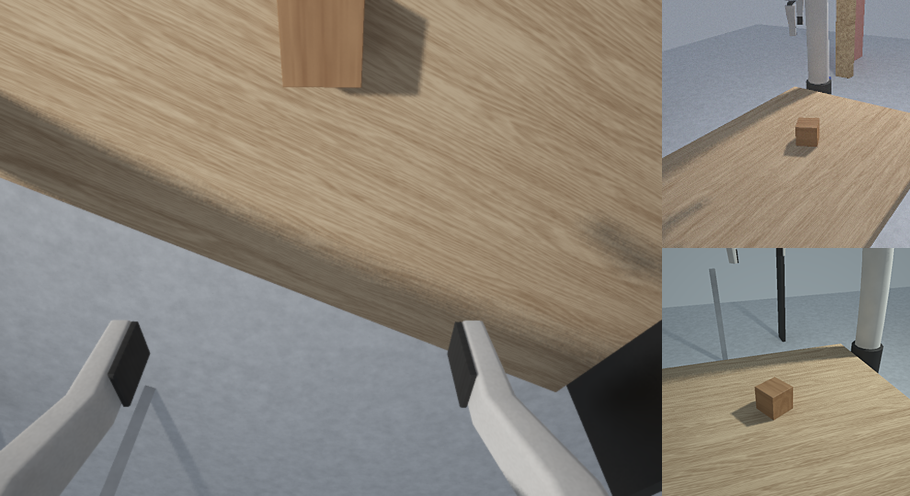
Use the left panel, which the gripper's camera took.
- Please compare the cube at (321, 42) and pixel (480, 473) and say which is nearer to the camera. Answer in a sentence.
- The cube at (321, 42) is nearer the lens.
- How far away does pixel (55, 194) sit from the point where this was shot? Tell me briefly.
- Close to 438 mm.
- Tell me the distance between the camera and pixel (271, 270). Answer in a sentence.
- It's 488 mm away.
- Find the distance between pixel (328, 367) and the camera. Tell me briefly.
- Around 2023 mm.
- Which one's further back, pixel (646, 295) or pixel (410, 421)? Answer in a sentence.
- Pixel (410, 421) is further.
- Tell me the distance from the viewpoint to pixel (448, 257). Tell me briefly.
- Estimated at 468 mm.
